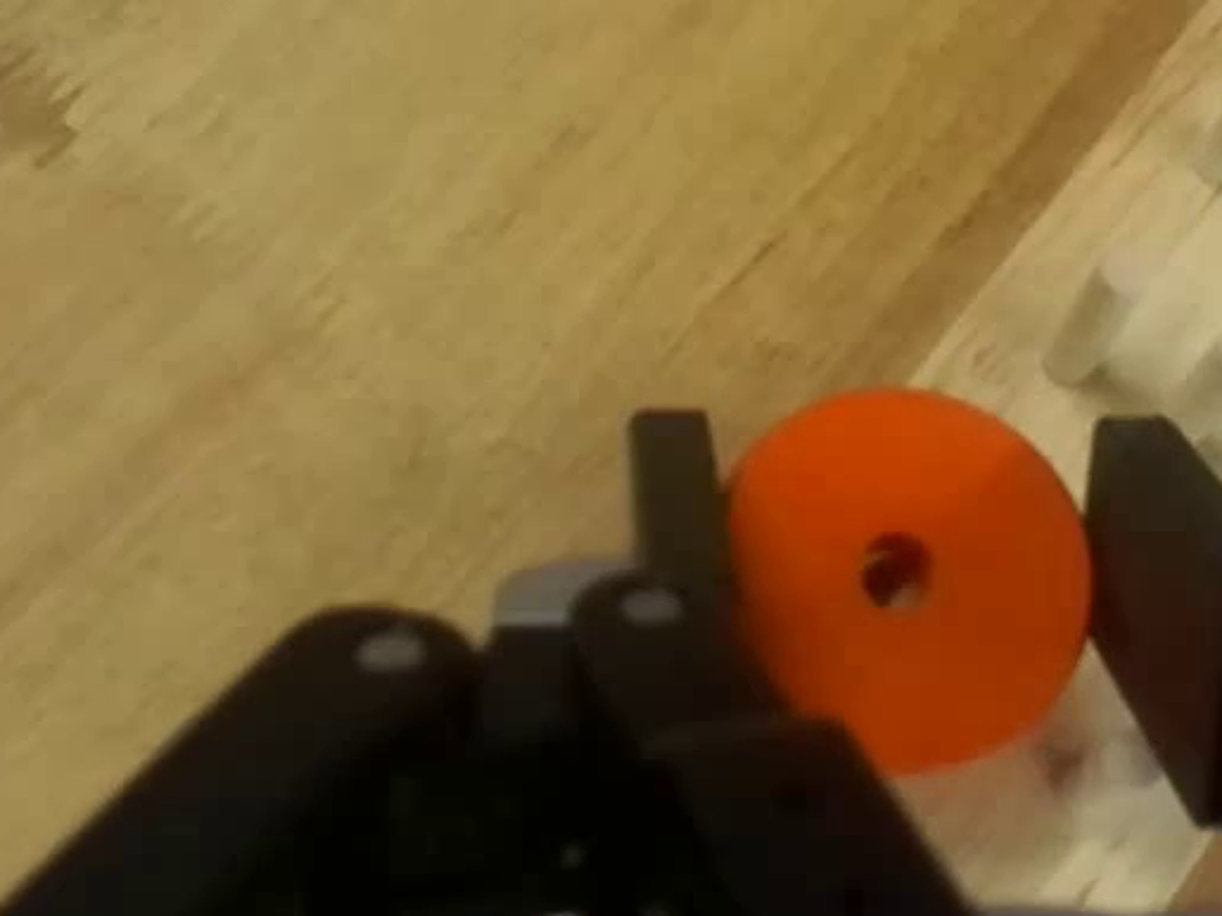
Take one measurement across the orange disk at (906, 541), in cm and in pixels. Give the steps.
Actual size ≈ 3.6 cm
Endpoints: (885, 390), (938, 764)
Apparent size = √((938 - 885)² + (764 - 390)²) = 378 px
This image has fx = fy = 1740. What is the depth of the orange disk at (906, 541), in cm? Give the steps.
Depth = focal length × actual size / apparent size = 1740 × 3.6 / 378 = 16.6 cm
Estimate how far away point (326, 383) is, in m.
0.218
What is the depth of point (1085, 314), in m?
0.200
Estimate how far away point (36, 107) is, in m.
0.235
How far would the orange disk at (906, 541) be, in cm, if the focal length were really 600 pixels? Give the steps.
Depth = focal length × actual size / apparent size = 600 × 3.6 / 378 = 5.7 cm
